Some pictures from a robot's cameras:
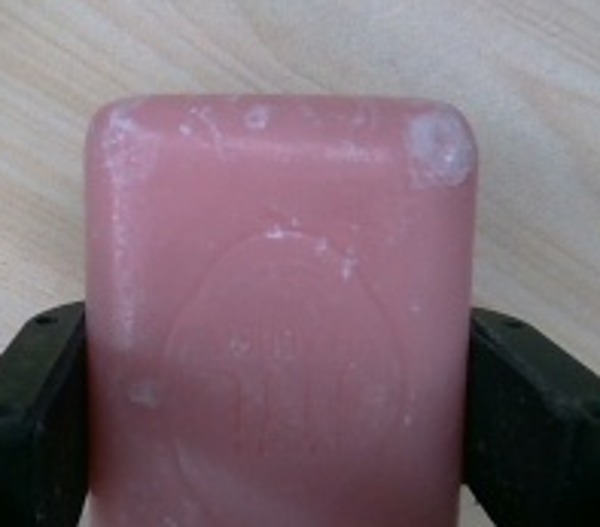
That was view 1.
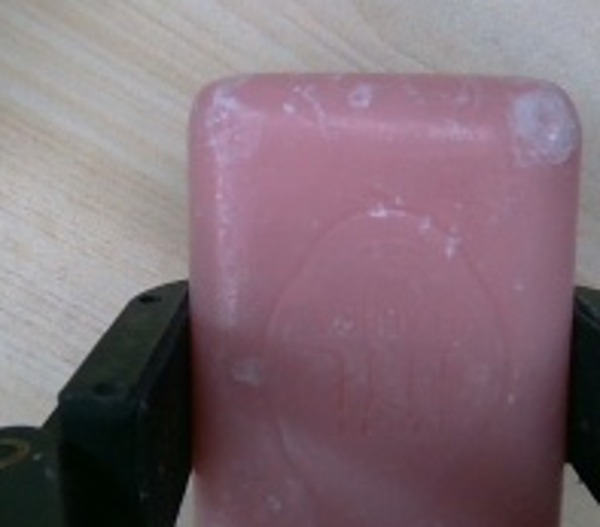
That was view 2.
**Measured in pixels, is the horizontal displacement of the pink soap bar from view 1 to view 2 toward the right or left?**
Right.

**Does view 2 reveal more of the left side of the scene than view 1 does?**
Yes.

